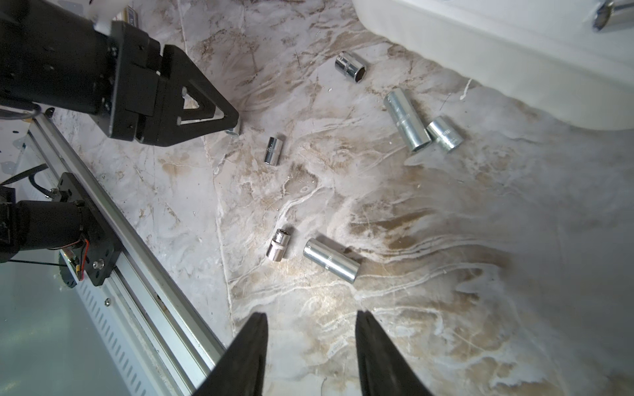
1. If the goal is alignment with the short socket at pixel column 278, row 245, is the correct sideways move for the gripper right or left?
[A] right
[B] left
[B]
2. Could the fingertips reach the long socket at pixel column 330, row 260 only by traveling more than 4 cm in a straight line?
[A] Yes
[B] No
[A]
